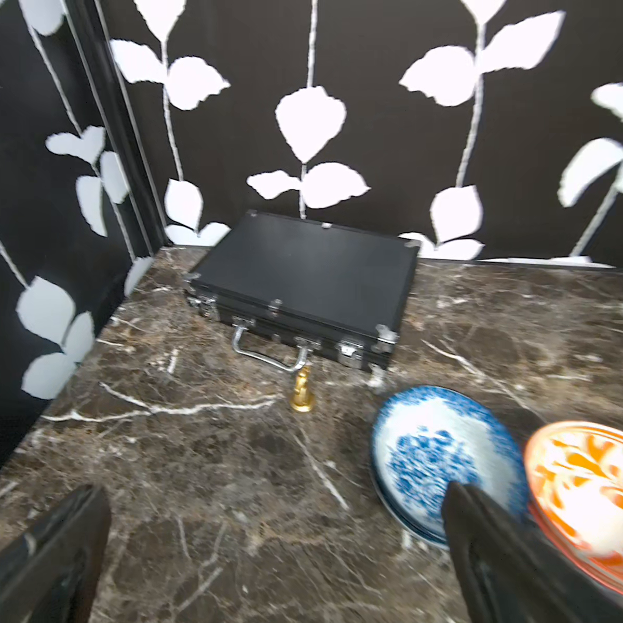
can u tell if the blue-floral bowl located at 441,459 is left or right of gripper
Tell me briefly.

From what I can see, right.

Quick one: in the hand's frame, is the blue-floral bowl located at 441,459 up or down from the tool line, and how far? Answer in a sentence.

The gripper should go 178 mm down.

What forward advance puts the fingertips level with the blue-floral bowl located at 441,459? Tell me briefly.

163 mm or so.

